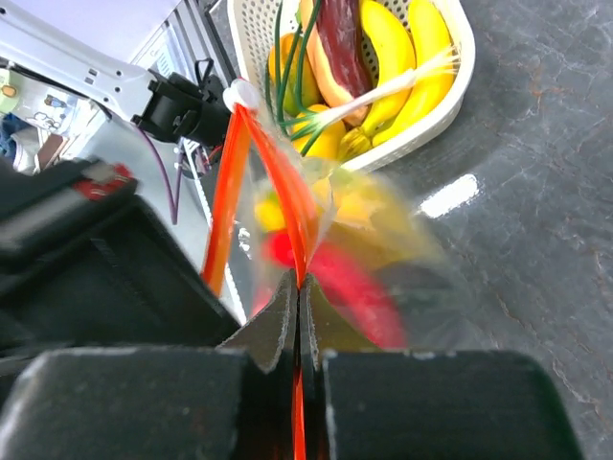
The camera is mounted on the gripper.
Please report how much more distance separates the camera from the spot at x=59, y=110 than from the basket at x=458, y=91. No need to be exact.
about 19 in
camera to the spot at x=196, y=157 distance pls
No need to be exact.
about 25 in
Is the spot at x=181, y=280 farther from the camera than the spot at x=571, y=13? Write 1 for yes and 0 for no.
0
What's the z-distance of the spot at x=93, y=256 from the camera? No need to be exact.
about 6 in
